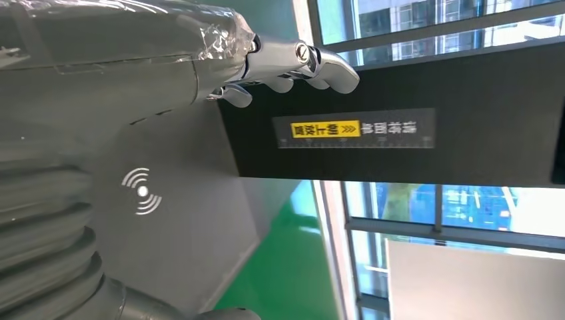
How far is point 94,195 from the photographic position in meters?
0.27
